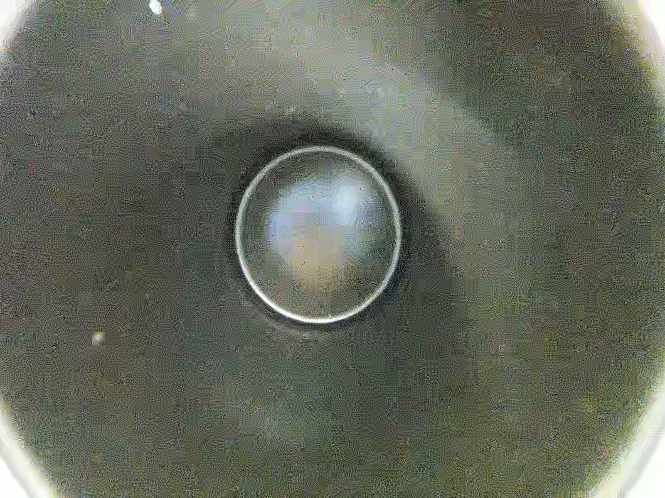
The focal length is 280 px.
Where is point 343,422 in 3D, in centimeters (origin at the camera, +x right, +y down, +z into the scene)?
(0.2, 3.7, 6.5)

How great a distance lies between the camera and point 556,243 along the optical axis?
3.5cm

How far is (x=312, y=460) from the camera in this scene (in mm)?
56

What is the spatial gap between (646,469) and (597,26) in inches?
1.35

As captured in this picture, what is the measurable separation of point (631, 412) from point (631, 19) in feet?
0.101

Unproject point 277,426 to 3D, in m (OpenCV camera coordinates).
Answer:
(-0.009, 0.026, 0.044)

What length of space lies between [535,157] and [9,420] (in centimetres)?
6.3

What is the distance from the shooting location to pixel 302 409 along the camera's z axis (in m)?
0.047

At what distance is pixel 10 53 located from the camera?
0.090 feet

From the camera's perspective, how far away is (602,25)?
0.078ft

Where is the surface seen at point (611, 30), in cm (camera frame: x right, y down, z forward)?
(2.3, -1.7, 2.4)

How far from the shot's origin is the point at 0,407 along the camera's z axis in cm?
2.6

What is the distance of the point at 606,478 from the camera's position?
1.00 inches

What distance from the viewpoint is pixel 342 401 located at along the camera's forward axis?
2.74 inches

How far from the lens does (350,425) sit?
6.5cm
